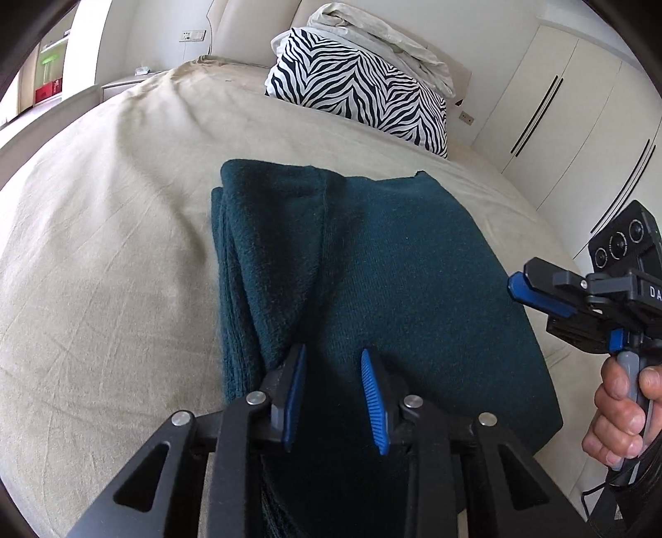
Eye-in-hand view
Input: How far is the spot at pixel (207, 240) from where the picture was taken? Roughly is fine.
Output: Roughly 150 mm.
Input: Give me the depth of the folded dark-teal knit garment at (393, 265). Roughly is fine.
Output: Roughly 159 mm.
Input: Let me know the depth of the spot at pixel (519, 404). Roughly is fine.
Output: Roughly 125 mm.
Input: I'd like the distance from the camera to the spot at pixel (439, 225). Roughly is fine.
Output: Roughly 191 mm.
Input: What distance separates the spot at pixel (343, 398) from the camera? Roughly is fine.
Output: Roughly 111 mm.
